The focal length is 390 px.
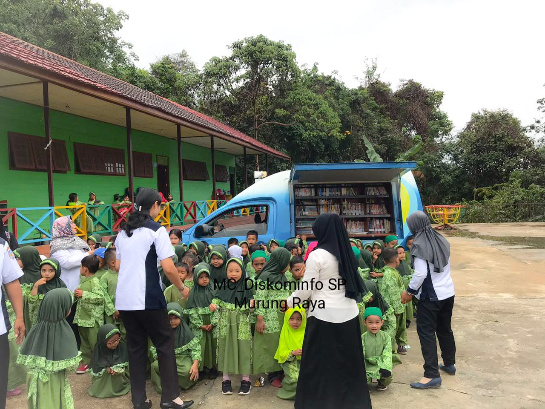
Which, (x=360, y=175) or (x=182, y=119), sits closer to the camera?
(x=360, y=175)

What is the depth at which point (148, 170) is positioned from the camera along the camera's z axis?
1343 centimetres

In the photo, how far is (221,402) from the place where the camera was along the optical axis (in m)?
3.26

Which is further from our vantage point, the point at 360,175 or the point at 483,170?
the point at 483,170

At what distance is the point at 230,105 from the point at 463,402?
21.1 m

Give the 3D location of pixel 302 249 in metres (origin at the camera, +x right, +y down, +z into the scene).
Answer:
(0.44, 0.67, 5.71)

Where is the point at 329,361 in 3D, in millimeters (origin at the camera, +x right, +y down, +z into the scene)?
(408, 1121, 2762)

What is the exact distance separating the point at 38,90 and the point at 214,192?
7.60 meters

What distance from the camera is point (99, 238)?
20.6ft

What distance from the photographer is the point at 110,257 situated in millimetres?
4145

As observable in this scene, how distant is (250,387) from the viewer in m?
3.50

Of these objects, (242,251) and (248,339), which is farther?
(242,251)

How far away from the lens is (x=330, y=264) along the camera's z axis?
265 cm

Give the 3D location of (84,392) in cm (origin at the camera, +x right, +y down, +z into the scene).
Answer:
(-169, 169, 349)

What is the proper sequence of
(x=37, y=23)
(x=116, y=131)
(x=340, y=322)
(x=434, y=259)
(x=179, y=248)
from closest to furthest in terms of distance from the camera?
1. (x=340, y=322)
2. (x=434, y=259)
3. (x=179, y=248)
4. (x=116, y=131)
5. (x=37, y=23)

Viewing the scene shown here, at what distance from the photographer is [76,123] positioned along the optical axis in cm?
1045

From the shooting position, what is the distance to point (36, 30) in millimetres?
19578

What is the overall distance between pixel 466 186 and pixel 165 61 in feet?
72.8

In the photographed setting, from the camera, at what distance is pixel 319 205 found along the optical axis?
23.5ft

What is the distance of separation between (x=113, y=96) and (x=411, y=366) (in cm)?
729

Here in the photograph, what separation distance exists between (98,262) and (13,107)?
6.88 metres

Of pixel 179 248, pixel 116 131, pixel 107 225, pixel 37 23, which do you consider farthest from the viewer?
pixel 37 23

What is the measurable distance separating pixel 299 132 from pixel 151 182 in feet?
35.5
